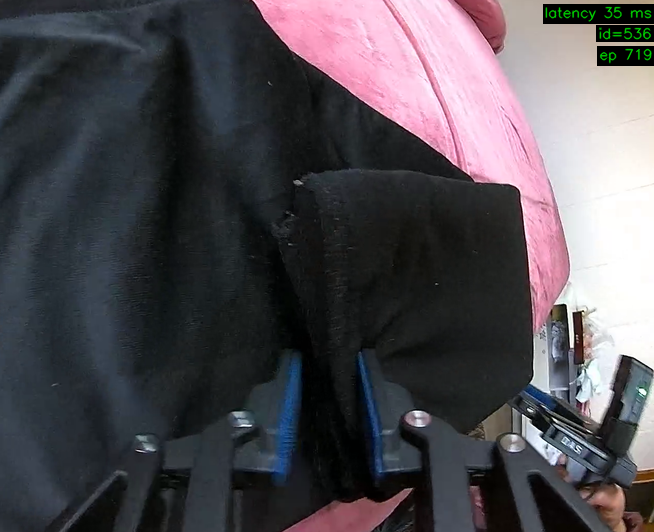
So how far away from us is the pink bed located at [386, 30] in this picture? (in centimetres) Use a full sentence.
The picture puts the pink bed located at [386, 30] at a depth of 26.5cm.
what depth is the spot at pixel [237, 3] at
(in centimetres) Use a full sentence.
From where the picture was taken, the spot at pixel [237, 3] is about 12.5cm away.
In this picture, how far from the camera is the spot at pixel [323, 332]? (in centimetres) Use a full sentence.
The spot at pixel [323, 332] has a depth from the camera of 11.4cm.
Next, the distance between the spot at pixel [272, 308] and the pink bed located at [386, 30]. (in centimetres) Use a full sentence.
The spot at pixel [272, 308] and the pink bed located at [386, 30] are 31.0cm apart.
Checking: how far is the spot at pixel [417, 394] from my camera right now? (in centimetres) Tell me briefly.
The spot at pixel [417, 394] sits 14.7cm from the camera.
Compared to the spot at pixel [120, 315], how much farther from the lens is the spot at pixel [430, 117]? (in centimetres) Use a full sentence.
Relative to the camera, the spot at pixel [430, 117] is deeper than the spot at pixel [120, 315] by 19.0cm.
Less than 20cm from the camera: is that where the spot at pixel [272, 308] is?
Yep
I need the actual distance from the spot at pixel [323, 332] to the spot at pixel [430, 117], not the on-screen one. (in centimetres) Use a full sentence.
A straight line from the spot at pixel [323, 332] to the spot at pixel [430, 117] would be 25.5cm long.
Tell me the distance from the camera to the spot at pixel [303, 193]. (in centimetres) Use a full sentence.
From the look of it, the spot at pixel [303, 193] is 11.5cm from the camera.
